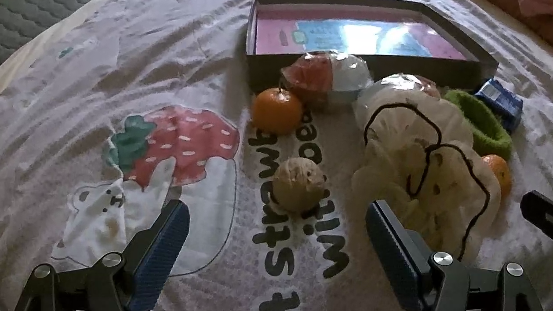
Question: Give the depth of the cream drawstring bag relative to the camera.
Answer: About 142 mm

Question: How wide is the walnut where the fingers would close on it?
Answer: About 33 mm

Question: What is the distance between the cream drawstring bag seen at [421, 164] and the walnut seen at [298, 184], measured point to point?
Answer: About 74 mm

